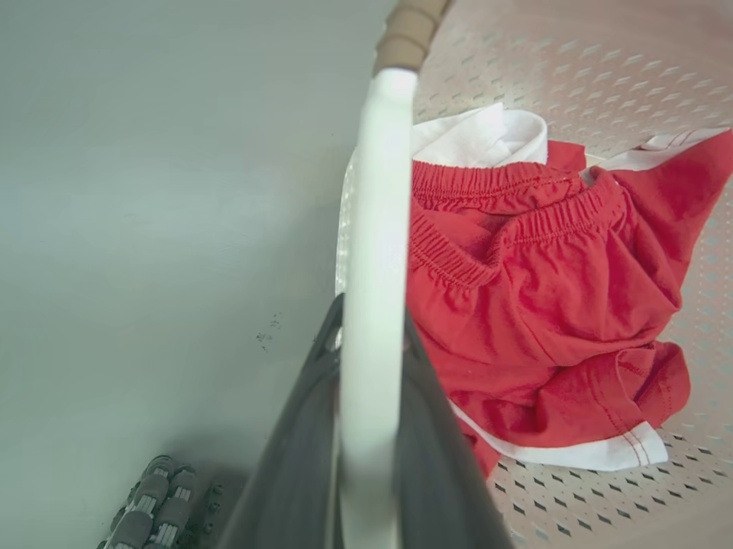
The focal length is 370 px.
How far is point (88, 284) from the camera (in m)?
0.305
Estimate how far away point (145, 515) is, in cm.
23.7
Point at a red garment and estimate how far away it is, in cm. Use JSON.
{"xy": [549, 258], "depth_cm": 18.9}
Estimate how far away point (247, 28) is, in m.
0.323
